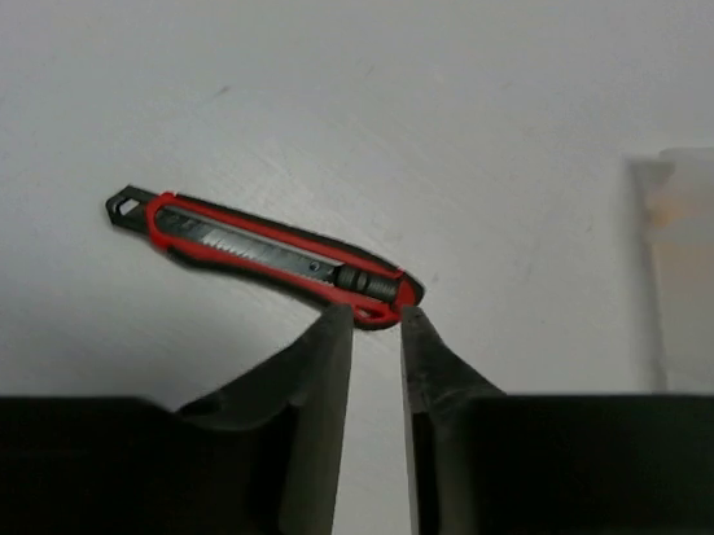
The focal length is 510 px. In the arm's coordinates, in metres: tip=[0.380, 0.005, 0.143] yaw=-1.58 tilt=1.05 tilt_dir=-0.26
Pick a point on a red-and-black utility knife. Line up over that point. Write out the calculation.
Red-and-black utility knife: pixel (205, 235)
Where the gripper would land: (285, 317)
Error right in the image: about -0.042 m
Error up in the image: about 0.038 m
Image right, in the arm's axes = (cos(yaw), sin(yaw)) = (cos(-1.58), sin(-1.58)) = (-0.009, -1.000)
Image up, in the arm's axes = (-sin(yaw), cos(yaw)) = (1.000, -0.009)
Move = error right * image right + error up * image up = -0.042 * (-0.009, -1.000) + 0.038 * (1.000, -0.009) = (0.038, 0.042) m
Goal = tip + move = (0.380, 0.005) + (0.038, 0.042) = (0.418, 0.047) m
Length of the move = sqrt(0.038^2 + 0.042^2) = 0.057 m
Lined up already (within 0.02 m)? 0.057 >= 0.02, so no
